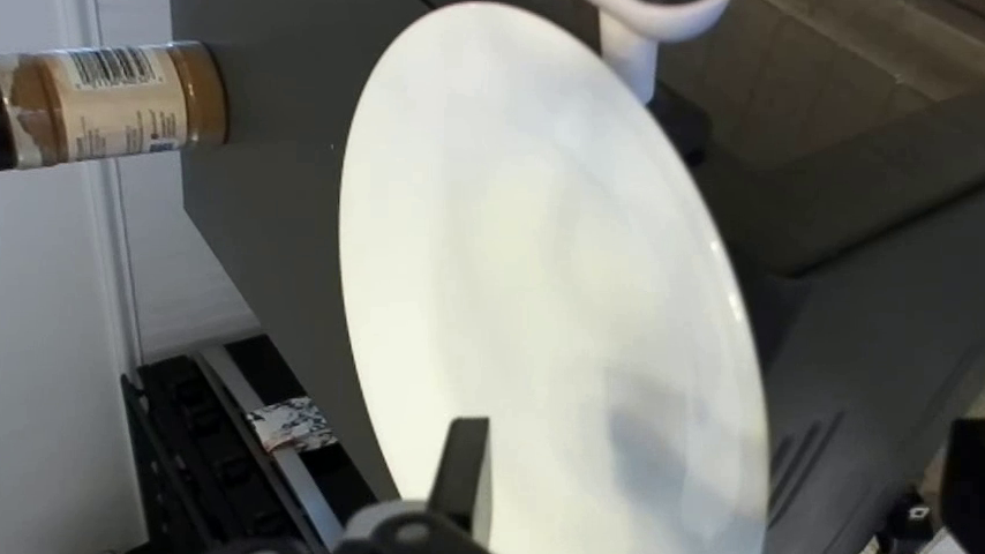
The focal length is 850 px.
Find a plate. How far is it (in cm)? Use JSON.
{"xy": [542, 245], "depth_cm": 18.6}
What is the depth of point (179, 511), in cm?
164.9
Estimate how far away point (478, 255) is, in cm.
21.0
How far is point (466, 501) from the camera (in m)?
0.13
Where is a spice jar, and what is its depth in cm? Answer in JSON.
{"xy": [106, 100], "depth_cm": 32.9}
